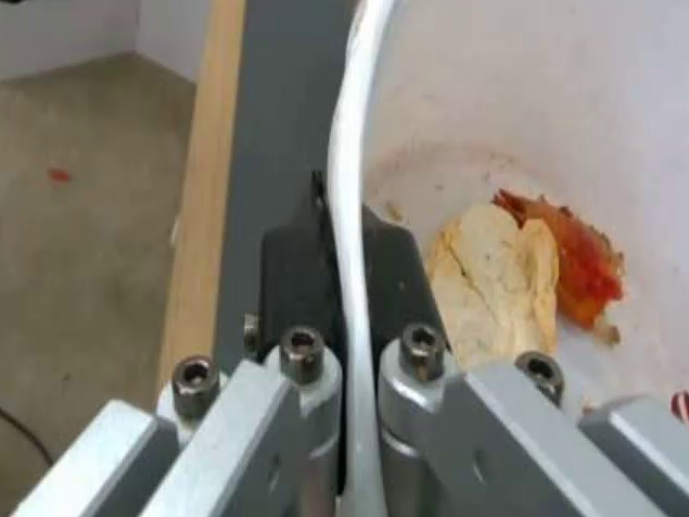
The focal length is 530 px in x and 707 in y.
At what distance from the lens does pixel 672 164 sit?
0.228 metres

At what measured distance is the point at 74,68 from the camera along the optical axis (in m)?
1.355

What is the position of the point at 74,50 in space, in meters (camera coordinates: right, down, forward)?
(-0.738, -0.426, 1.331)

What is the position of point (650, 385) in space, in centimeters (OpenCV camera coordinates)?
(12.5, 3.9, 23.7)

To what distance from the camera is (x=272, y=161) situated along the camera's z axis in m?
0.492

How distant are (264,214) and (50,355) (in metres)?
0.783

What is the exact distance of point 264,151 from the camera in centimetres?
49.4

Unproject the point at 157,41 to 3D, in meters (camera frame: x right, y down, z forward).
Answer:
(-0.548, -0.477, 1.460)

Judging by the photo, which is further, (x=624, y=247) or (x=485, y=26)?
(x=624, y=247)

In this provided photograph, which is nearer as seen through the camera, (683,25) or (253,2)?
(683,25)

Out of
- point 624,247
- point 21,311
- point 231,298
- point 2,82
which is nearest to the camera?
point 624,247

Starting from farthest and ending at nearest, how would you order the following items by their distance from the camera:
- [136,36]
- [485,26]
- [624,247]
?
1. [136,36]
2. [624,247]
3. [485,26]

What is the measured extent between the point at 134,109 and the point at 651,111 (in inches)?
54.26

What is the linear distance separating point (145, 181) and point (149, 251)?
0.163m

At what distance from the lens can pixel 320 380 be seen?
90 millimetres

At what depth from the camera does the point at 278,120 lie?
52.0 cm

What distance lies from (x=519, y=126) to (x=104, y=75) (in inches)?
55.85

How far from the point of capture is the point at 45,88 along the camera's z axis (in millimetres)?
1287

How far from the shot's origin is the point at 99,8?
51.24 inches

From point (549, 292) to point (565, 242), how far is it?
26 mm

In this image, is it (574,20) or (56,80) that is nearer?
(574,20)

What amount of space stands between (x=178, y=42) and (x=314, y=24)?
3.255ft

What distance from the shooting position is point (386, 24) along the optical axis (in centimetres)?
13.1
